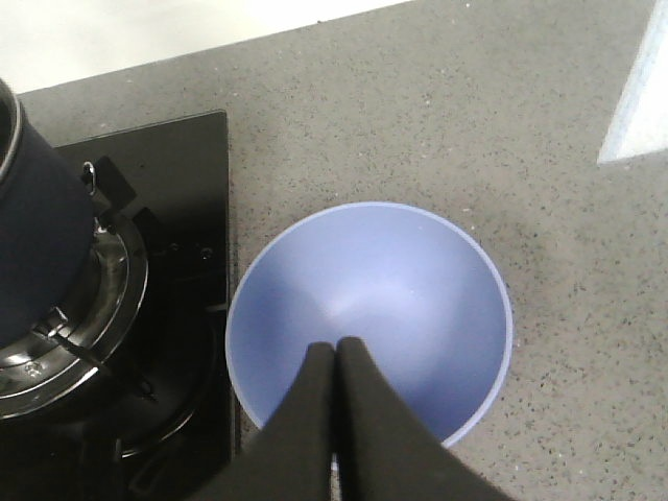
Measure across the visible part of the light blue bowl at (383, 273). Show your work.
Real span: about 15.0 cm
Opposite edges: (231, 304), (511, 334)
Apparent span = sqrt((511 - 231)^2 + (334 - 304)^2) = 282 px
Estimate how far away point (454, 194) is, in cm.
39.3
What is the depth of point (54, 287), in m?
0.307
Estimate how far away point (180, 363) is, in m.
0.349
